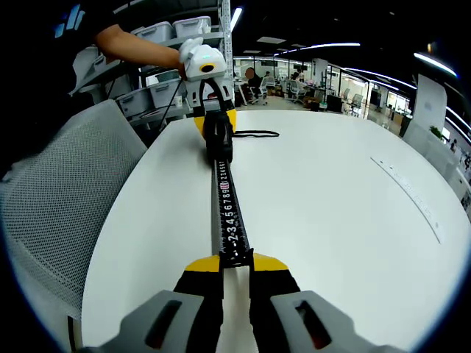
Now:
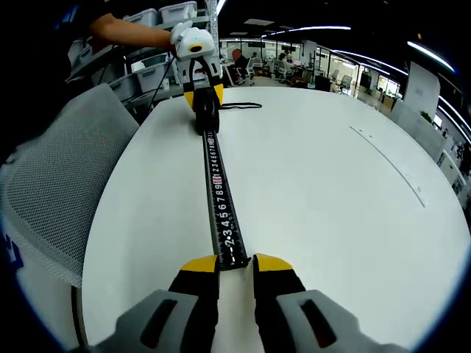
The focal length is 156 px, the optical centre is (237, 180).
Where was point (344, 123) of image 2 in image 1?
[362, 151]
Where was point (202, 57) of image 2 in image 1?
[213, 79]
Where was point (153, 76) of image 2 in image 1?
[166, 92]
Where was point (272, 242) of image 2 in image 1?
hidden
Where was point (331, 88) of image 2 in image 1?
[342, 108]
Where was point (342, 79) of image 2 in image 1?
[353, 98]
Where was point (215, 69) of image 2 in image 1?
[227, 92]
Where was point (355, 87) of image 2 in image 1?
[365, 105]
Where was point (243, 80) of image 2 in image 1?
[256, 100]
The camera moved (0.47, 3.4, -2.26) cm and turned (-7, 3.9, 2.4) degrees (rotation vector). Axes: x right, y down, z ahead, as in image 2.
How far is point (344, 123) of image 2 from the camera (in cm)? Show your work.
Match in image 1: (362, 151)
Lens distortion: too large to triangulate
Depth ≈ 34.4 cm
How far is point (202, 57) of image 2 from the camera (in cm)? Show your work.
Match in image 1: (213, 79)
Lens distortion: too large to triangulate
Depth ≈ 24.8 cm
